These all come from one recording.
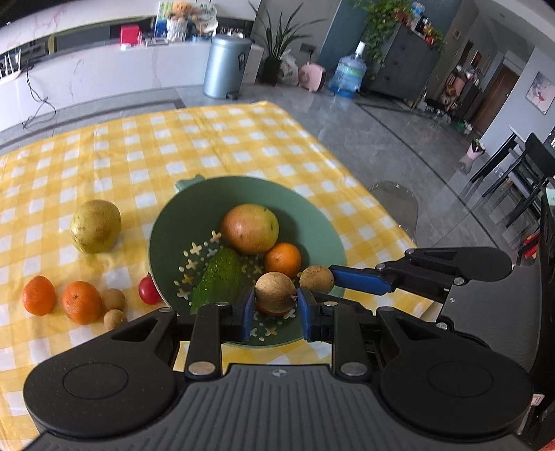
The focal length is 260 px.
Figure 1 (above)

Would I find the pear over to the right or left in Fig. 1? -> Left
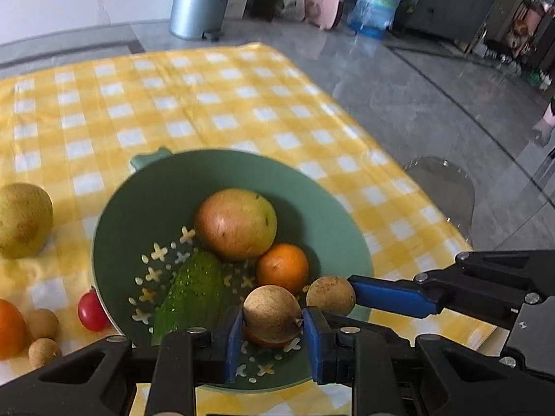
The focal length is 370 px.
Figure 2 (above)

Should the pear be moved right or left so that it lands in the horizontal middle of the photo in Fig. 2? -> Right
